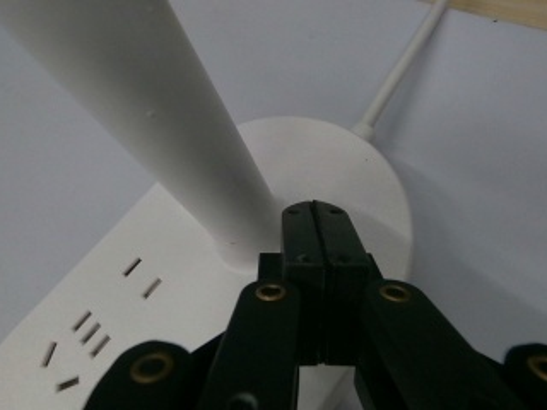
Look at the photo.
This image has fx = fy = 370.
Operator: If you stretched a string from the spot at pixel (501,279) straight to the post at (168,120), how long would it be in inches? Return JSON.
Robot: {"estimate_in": 4.7}
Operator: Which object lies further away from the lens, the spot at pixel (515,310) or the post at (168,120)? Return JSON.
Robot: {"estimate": "spot at pixel (515,310)"}
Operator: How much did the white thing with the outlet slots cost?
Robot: The photo can't show its price.
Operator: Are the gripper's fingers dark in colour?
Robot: Yes, they're black.
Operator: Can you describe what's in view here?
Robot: A black gripper with brass-coloured rings at its joints reaches over a white base with outlet slots. A thick white post rises from the base, and a white cord leads away from its rounded end. It all rests on a plain, pale surface, with a bit of wood-coloured material at the top right.
